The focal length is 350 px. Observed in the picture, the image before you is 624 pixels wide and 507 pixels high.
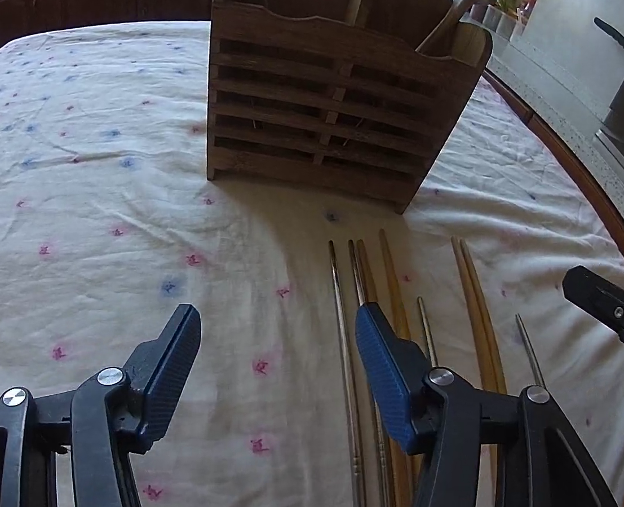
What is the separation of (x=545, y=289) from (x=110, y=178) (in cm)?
33.1

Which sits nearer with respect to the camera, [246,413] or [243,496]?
[243,496]

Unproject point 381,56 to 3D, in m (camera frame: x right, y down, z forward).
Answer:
(0.037, -0.096, 0.152)

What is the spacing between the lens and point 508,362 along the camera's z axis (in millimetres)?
187

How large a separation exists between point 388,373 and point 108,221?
168 mm

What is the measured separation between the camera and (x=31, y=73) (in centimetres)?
24.3

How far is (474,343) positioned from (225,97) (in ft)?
0.664

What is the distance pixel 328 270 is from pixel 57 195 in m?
0.173

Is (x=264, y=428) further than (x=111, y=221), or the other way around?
(x=111, y=221)

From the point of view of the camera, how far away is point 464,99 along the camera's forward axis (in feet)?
0.558

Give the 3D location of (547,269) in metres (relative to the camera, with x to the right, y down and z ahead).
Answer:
(0.203, 0.018, 0.250)

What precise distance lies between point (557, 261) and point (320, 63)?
0.875ft

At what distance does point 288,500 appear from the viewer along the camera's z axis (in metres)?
0.119

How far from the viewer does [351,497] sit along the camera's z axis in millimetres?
125

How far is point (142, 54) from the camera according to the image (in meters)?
0.299

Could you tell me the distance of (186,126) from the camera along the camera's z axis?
0.240m

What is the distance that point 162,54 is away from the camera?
0.304m

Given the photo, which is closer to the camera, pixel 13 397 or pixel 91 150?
pixel 13 397

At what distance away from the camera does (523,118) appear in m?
0.477

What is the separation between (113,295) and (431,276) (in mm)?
183

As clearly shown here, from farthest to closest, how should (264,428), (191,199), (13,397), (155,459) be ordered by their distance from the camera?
1. (191,199)
2. (264,428)
3. (155,459)
4. (13,397)

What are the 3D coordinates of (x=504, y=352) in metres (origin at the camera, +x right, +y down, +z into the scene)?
(0.123, 0.065, 0.191)

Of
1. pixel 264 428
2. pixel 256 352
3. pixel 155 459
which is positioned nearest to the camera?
pixel 155 459
